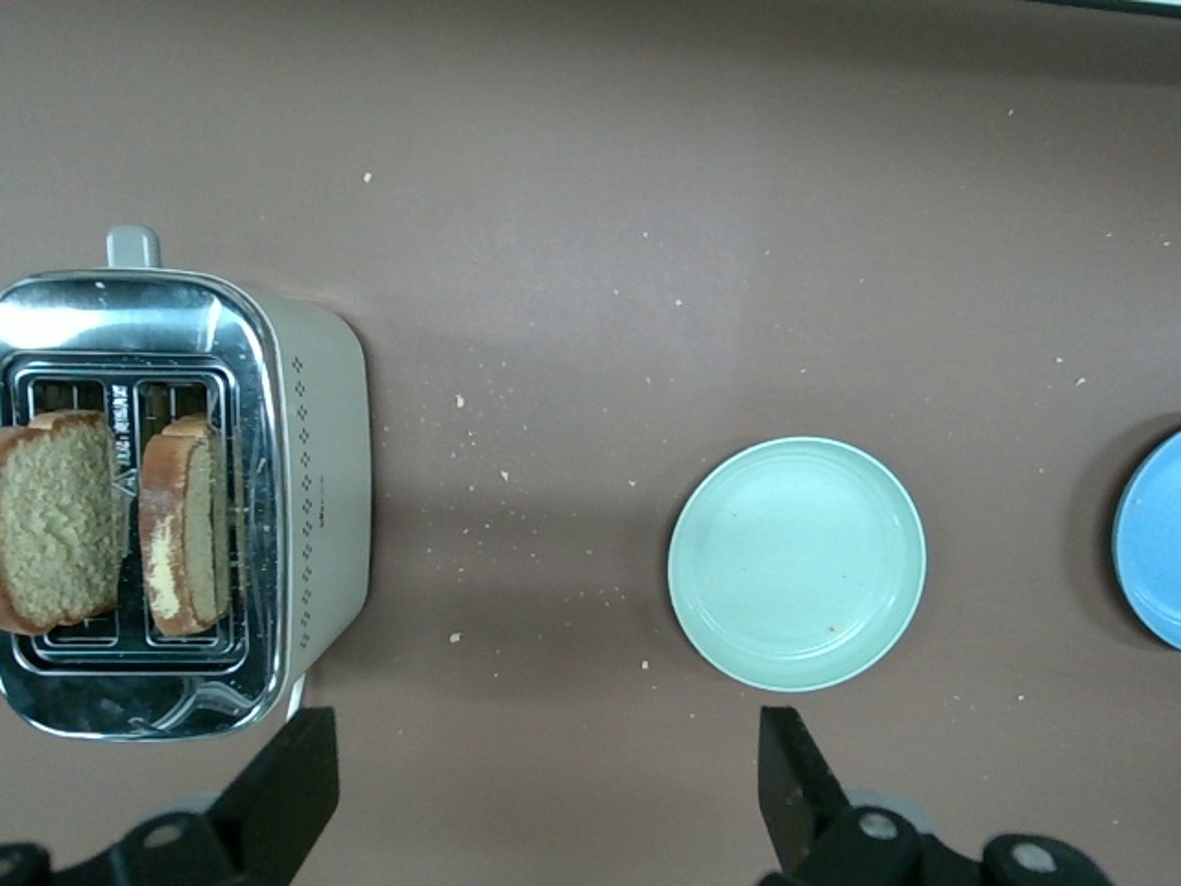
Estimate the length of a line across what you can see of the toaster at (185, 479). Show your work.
True size ≈ 24.3 cm
Edges: (185, 272), (185, 739)
Apparent size = 739 − 272 = 467 px
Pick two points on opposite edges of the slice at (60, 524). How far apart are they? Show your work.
True size ≈ 10.6 cm
Edges: (60, 412), (60, 624)
Apparent size = 624 − 412 = 212 px
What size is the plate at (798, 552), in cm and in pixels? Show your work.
True size ≈ 19.8 cm
Edges: (668, 564), (925, 564)
Apparent size = 925 − 668 = 257 px
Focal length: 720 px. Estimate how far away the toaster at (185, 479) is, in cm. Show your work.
Distance from the camera = focal length × true size ÷ apparent size = 720 × 24.3 ÷ 467 = 37.5 cm
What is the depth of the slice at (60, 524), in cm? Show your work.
Distance from the camera = focal length × true size ÷ apparent size = 720 × 10.6 ÷ 212 = 36.0 cm
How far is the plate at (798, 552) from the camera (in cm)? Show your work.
Distance from the camera = focal length × true size ÷ apparent size = 720 × 19.8 ÷ 257 = 55.5 cm
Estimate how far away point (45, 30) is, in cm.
50.5
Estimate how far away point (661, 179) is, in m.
0.53
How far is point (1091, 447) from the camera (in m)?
0.56
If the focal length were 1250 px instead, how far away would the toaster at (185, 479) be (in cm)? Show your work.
Distance from the camera = focal length × true size ÷ apparent size = 1250 × 24.3 ÷ 467 = 65.0 cm
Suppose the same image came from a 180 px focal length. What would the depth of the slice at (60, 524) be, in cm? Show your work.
Distance from the camera = focal length × true size ÷ apparent size = 180 × 10.6 ÷ 212 = 9.0 cm
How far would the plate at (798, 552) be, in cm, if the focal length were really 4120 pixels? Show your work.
Distance from the camera = focal length × true size ÷ apparent size = 4120 × 19.8 ÷ 257 = 317.4 cm
